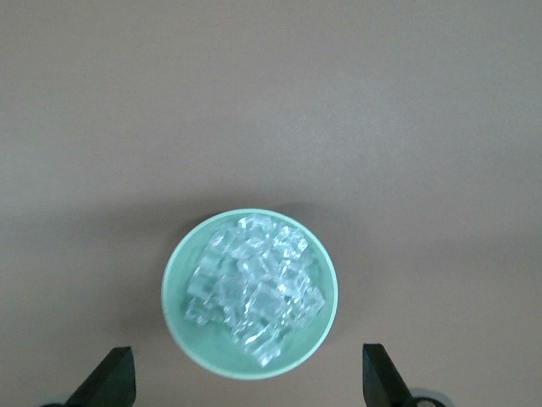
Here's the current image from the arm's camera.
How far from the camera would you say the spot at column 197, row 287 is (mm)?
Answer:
313
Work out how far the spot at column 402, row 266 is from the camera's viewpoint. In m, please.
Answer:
0.350
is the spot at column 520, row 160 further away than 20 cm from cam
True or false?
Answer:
True.
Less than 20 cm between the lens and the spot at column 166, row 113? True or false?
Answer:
False.
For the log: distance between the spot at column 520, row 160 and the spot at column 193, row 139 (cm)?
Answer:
29.2
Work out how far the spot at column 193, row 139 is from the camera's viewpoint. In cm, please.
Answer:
33.7
